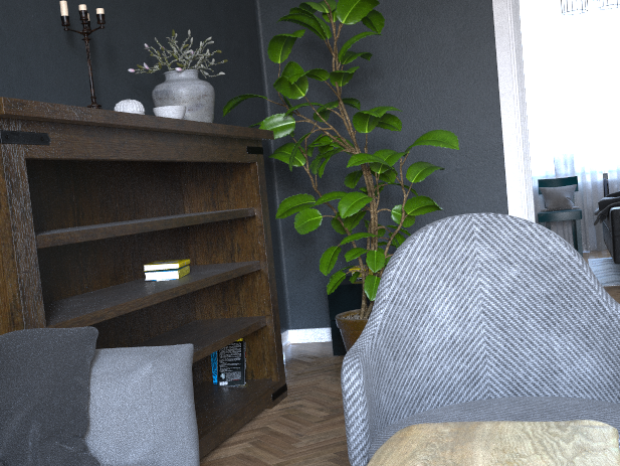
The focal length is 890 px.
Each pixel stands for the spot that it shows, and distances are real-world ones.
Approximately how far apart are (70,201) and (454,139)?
158 centimetres

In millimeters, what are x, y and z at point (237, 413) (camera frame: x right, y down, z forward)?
(-274, 683, 3378)

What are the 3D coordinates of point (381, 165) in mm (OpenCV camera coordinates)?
(325, -305, 4046)

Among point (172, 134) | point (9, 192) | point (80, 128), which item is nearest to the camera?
point (9, 192)

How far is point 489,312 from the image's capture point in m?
1.94

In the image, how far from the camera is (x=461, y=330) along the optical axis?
193cm

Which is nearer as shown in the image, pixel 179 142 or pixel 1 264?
pixel 1 264

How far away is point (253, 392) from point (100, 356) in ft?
6.16

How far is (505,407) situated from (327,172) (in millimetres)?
3518

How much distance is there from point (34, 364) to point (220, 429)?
1.59m

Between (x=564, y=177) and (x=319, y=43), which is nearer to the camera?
(x=319, y=43)

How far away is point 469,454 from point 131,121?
5.99ft

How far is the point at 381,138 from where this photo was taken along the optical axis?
5131 mm

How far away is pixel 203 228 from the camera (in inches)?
156

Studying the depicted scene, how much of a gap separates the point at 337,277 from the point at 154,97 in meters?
1.17

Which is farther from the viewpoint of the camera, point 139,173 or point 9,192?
point 139,173

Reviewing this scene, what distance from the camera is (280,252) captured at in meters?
5.34

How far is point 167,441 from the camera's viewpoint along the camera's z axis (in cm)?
180

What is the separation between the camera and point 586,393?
1.85 m

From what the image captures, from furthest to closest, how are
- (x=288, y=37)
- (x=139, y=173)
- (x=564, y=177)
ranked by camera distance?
(x=564, y=177) > (x=288, y=37) > (x=139, y=173)

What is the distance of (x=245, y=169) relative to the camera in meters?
3.89

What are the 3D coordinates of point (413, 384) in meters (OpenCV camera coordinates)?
(0.22, 0.32, 1.88)

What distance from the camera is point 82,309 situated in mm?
2623
